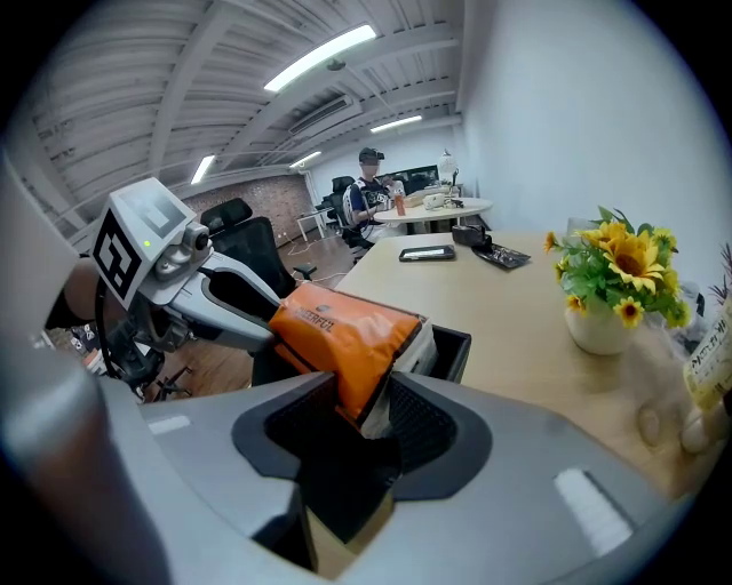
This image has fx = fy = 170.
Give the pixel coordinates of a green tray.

Not in view

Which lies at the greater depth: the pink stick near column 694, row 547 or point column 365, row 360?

Not visible

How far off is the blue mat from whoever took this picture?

Not in this picture

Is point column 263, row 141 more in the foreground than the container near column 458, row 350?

No

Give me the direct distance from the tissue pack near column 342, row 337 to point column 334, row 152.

598.4 centimetres

